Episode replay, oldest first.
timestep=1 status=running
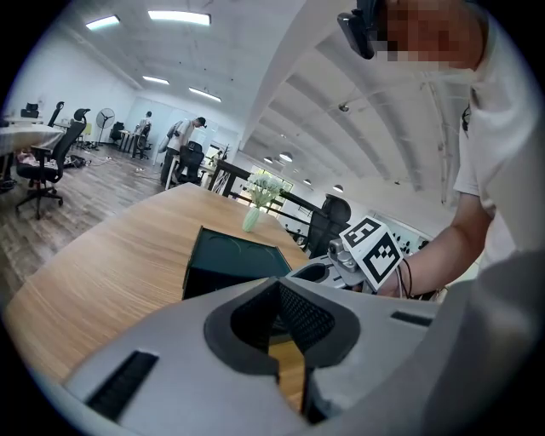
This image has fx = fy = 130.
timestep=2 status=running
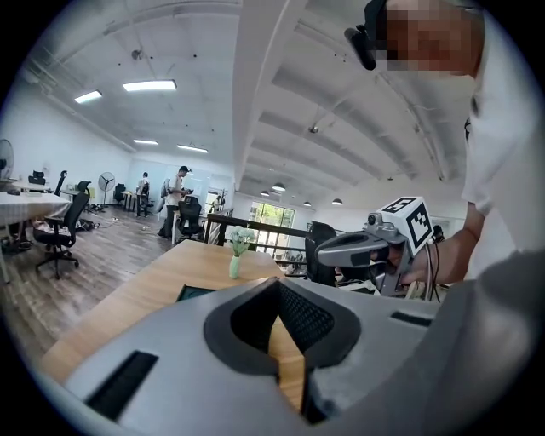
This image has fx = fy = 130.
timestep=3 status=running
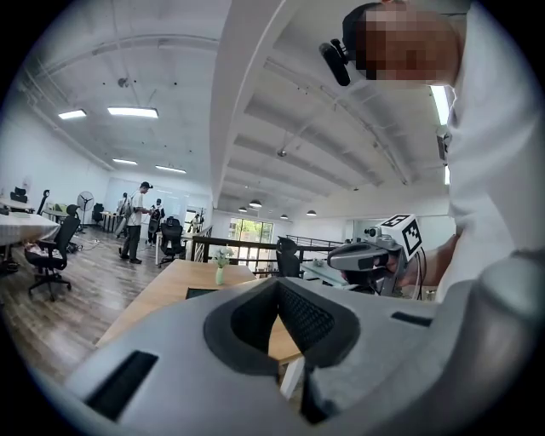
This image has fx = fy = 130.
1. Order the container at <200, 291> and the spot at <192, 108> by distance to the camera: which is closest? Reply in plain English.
Between the container at <200, 291> and the spot at <192, 108>, the one that comes first in depth is the container at <200, 291>.
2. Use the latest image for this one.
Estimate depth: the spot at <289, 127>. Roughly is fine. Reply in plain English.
Relative to the camera, the spot at <289, 127> sits at a depth of 2.7 m.
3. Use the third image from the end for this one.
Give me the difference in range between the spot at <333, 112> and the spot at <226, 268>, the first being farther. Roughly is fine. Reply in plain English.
Along the optical axis, the spot at <333, 112> is offset behind the spot at <226, 268> by 2.7 m.
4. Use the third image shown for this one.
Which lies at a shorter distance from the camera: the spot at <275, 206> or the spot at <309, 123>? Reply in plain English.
Depth-wise, of the spot at <275, 206> and the spot at <309, 123>, the nearer is the spot at <309, 123>.
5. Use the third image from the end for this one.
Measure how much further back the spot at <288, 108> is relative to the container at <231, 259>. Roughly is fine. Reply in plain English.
How much farther the spot at <288, 108> is than the container at <231, 259> from the camera: 3.4 m.
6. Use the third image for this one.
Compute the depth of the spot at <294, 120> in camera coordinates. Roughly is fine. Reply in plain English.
The z-distance from the camera to the spot at <294, 120> is 2.6 m.
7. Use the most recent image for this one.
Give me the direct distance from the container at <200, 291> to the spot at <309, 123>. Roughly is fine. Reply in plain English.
The straight-line distance between the container at <200, 291> and the spot at <309, 123> is 3.2 m.
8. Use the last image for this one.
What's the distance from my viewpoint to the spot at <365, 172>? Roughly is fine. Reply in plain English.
The distance from the camera to the spot at <365, 172> is 4.1 m.
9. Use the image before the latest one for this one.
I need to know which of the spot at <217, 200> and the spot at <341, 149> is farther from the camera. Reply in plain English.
Measured from the camera, the farther of the spot at <217, 200> and the spot at <341, 149> is the spot at <217, 200>.
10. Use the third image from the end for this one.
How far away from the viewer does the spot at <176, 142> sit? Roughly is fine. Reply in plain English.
Along the camera's viewing axis, the spot at <176, 142> is 2.2 m out.
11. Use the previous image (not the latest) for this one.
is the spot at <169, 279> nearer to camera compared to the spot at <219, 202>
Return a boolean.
True
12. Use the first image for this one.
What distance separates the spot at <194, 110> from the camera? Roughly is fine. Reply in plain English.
The depth at the spot at <194, 110> is 3.7 m.
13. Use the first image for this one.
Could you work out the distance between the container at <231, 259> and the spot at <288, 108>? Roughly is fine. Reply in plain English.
The distance from the container at <231, 259> to the spot at <288, 108> is 5.2 m.
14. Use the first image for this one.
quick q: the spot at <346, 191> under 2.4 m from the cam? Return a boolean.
False
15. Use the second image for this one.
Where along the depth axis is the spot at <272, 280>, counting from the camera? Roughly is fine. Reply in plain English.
In camera coordinates, the spot at <272, 280> has a depth of 0.1 m.
